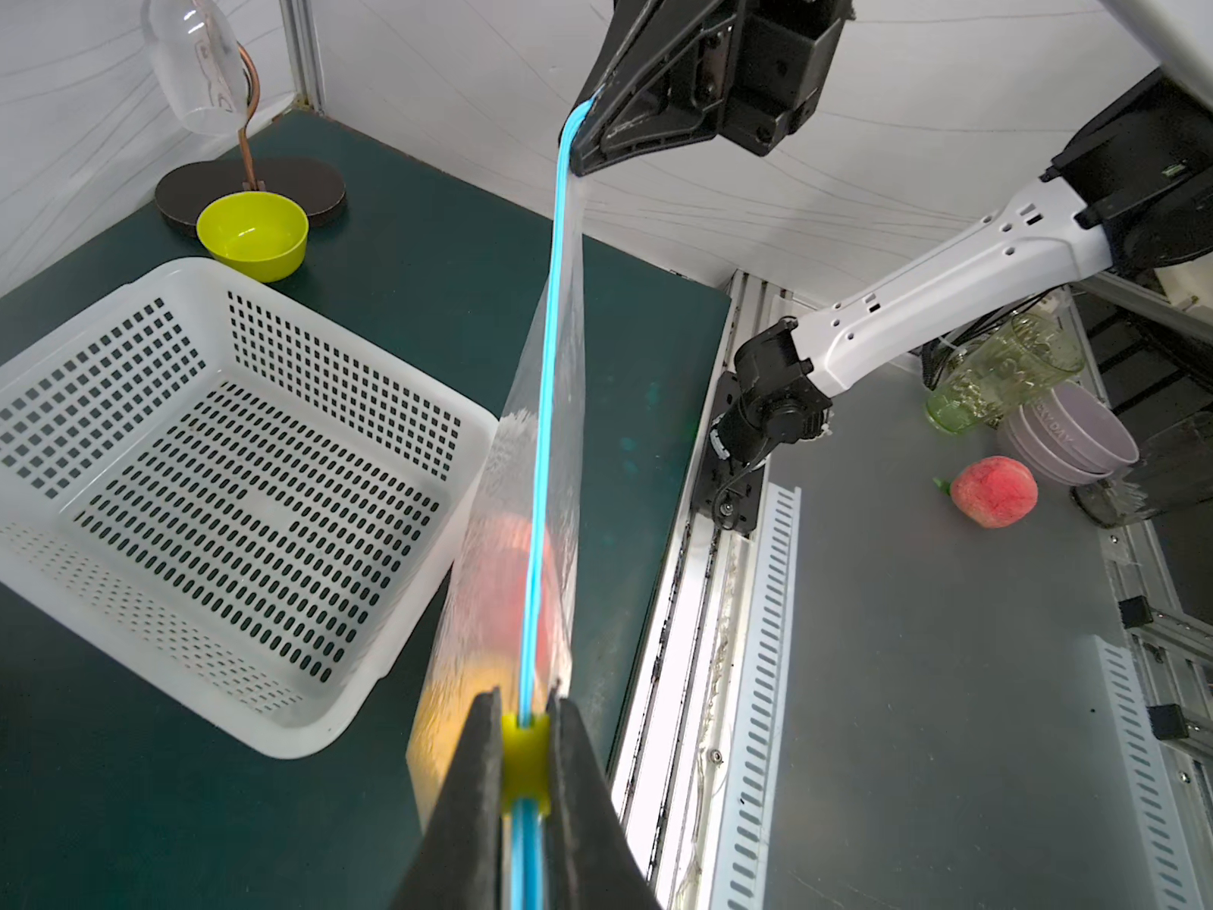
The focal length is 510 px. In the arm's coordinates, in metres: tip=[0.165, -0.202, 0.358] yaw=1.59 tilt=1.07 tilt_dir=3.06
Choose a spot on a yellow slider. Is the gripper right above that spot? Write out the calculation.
Yellow slider: at (524, 760)
Where the gripper would land: (534, 728)
Offset right in the image ≈ -0.003 m
Offset up in the image ≈ -0.005 m
Image right, in the arm's axes = (cos(yaw), sin(yaw)) = (cos(1.59), sin(1.59)) = (-0.019, 1.000)
Image up, in the arm's axes = (-sin(yaw), cos(yaw)) = (-1.000, -0.019)
Move = offset right × image right + offset up × image up = -0.003 × (-0.019, 1.000) + (-0.005) × (-1.000, -0.019) = (0.005, -0.003) m
New position = tip + move = (0.165, -0.202) + (0.005, -0.003) = (0.170, -0.205) m
Distance to move = √(0.005² + (-0.003)²) = 0.006 m
Lined up (within 0.02 m)? 0.006 < 0.02, so yes
